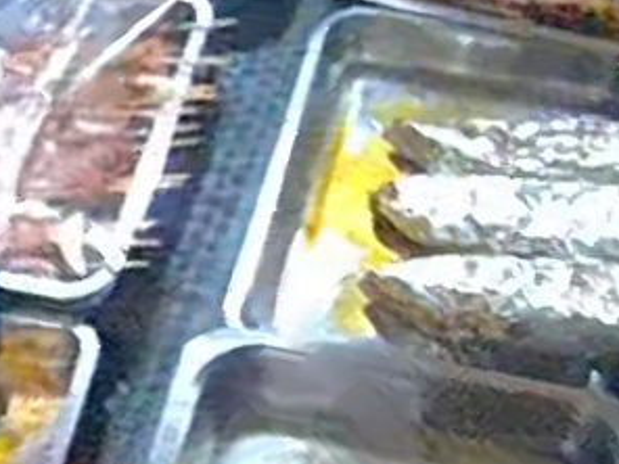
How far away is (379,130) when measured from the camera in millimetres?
1140

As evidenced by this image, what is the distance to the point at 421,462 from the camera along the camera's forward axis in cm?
92.9

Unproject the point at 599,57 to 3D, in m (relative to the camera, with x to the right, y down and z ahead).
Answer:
(0.260, -0.156, 1.167)

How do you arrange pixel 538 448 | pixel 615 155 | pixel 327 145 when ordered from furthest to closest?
1. pixel 327 145
2. pixel 615 155
3. pixel 538 448

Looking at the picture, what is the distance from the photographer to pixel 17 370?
0.967 meters

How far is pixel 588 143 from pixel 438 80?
17.6 cm

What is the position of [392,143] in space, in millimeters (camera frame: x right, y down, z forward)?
(72, -77, 1125)

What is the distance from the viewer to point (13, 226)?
100.4 cm

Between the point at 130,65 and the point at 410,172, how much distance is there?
26.0cm

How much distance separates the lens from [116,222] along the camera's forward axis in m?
1.008

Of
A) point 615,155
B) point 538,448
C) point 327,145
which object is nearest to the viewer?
point 538,448

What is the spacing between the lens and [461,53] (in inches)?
46.87

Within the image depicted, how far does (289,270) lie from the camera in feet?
3.607

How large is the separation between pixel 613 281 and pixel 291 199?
1.001ft

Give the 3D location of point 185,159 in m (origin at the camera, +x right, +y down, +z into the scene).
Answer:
(-0.103, -0.059, 1.076)

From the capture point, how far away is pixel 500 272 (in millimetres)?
973

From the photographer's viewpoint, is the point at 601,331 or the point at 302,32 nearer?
the point at 601,331

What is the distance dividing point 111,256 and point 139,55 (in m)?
0.227

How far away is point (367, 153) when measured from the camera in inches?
44.57

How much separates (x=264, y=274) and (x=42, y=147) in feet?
0.687

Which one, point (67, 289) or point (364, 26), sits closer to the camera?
point (67, 289)

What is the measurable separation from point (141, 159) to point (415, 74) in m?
0.283

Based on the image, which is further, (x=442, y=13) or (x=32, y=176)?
(x=442, y=13)
